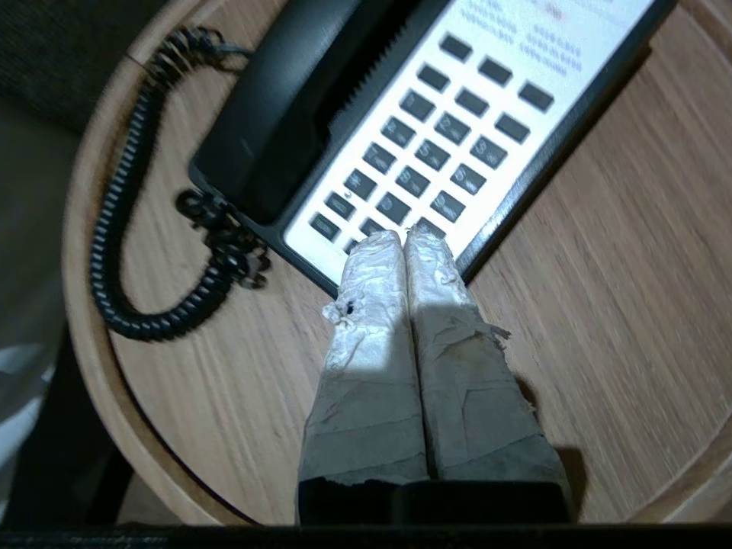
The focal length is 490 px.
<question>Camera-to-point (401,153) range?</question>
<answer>About 233mm.</answer>
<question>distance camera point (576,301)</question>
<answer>About 250mm.</answer>
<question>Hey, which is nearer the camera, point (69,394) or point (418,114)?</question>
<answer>Point (418,114).</answer>
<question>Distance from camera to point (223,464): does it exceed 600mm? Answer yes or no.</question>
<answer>No.</answer>
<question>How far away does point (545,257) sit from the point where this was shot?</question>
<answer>About 256mm.</answer>
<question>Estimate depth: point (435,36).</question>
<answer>About 234mm.</answer>
